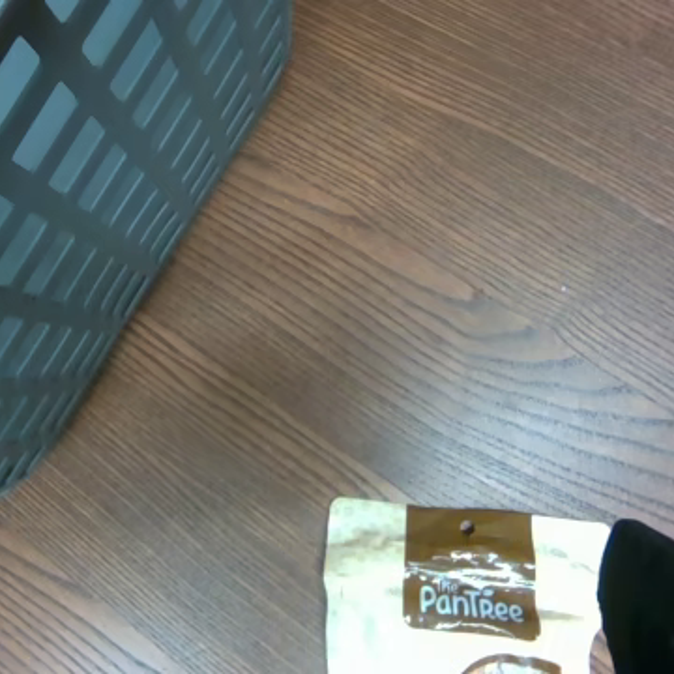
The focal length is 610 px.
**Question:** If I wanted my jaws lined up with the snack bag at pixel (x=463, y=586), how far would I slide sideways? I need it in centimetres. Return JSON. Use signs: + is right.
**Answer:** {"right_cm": 10.8}

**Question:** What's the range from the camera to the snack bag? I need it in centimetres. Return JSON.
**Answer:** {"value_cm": 34.0}

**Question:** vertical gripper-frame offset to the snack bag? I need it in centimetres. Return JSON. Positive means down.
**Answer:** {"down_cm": 20.3}

